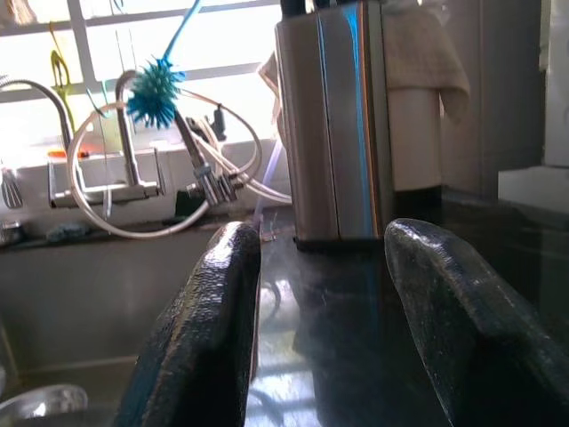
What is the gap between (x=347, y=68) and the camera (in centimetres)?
35.8

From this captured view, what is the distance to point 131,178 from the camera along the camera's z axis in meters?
0.601

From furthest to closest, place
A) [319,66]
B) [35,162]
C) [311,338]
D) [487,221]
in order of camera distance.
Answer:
1. [35,162]
2. [487,221]
3. [319,66]
4. [311,338]

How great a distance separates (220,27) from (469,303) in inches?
26.91

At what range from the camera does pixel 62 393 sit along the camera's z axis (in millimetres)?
494

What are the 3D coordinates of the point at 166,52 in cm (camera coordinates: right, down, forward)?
(-15.6, -20.8, 47.3)

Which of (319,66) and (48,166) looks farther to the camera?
(48,166)

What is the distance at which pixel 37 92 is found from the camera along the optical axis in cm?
63.7

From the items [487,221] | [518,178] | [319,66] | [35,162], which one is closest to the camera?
[319,66]

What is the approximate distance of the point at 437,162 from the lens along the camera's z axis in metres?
0.530

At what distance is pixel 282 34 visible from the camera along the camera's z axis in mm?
378

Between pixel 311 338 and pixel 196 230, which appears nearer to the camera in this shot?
pixel 311 338

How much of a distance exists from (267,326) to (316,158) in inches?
7.67

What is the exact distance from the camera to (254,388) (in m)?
0.190

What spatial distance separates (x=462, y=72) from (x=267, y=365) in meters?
0.465

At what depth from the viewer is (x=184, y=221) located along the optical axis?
594 millimetres

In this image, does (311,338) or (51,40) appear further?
(51,40)

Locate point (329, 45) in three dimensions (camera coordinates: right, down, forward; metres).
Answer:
(0.046, -0.163, 0.358)

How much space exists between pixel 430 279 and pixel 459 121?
509 mm

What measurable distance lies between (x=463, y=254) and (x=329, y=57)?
331mm

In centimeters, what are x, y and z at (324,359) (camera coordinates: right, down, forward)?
(2.4, 8.9, 20.7)

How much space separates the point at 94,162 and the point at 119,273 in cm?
20.7

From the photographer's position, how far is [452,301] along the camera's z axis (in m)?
0.065
